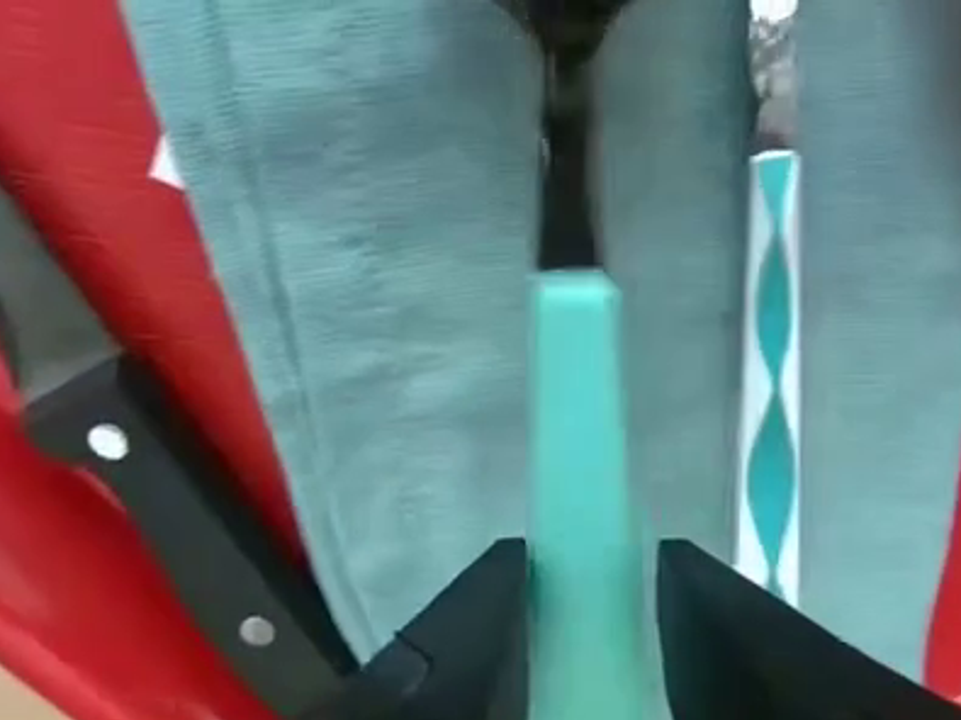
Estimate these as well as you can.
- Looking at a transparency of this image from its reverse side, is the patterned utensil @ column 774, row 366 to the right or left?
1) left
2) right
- 1
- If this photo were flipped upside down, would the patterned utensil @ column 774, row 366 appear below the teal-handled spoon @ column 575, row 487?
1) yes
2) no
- 1
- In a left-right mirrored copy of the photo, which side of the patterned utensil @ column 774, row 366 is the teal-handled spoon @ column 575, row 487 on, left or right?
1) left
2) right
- 2
